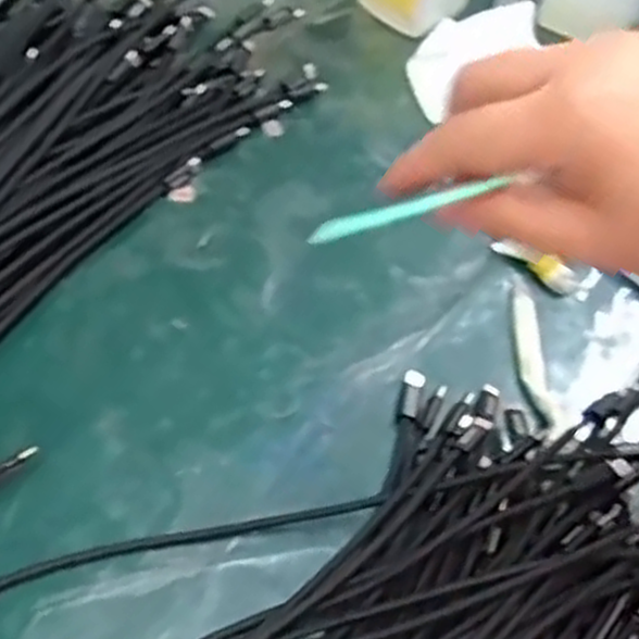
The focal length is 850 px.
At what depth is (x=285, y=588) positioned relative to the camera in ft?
1.149

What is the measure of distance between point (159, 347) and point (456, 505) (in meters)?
0.160

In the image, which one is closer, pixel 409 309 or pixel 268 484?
pixel 268 484

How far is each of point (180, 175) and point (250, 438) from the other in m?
0.168

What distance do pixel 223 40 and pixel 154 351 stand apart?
214mm

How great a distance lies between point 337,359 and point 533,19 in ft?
0.983

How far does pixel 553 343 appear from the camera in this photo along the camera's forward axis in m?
0.442

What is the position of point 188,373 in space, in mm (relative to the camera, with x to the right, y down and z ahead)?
(-63, 27, 403)

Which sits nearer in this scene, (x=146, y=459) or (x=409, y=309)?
(x=146, y=459)

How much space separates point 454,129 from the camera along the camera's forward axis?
0.908ft

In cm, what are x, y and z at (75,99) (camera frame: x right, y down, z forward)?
(-13.2, -11.7, 46.4)

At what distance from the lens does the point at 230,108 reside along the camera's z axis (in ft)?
1.703

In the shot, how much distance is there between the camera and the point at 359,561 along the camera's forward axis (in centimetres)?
34.6

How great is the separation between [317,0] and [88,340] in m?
0.315

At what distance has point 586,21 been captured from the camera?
1.926 ft

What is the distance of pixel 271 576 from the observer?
0.350 meters

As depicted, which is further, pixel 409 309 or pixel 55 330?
pixel 409 309

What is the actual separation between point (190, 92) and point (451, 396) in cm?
24.2

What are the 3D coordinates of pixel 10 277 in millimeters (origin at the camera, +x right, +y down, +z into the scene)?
(-151, -20, 407)

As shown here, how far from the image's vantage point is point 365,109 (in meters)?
0.537

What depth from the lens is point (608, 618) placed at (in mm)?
335
